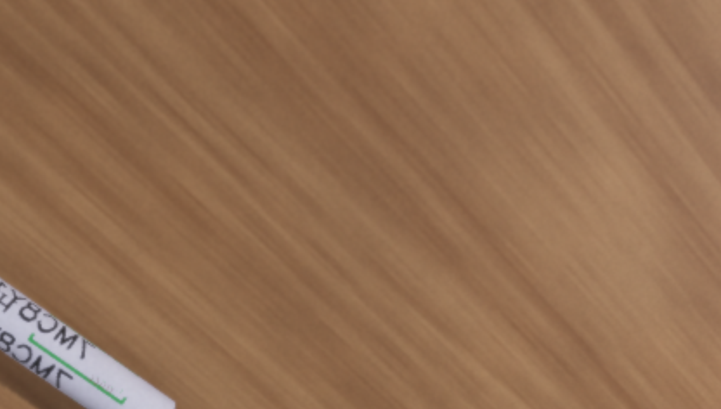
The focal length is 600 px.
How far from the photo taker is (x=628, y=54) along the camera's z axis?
145 mm

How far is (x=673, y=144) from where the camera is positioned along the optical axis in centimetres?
15.2

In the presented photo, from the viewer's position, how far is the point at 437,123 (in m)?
0.143

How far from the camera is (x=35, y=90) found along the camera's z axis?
12.9cm

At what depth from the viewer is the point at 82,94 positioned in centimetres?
13.1

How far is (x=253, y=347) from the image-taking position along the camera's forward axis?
15.1 centimetres
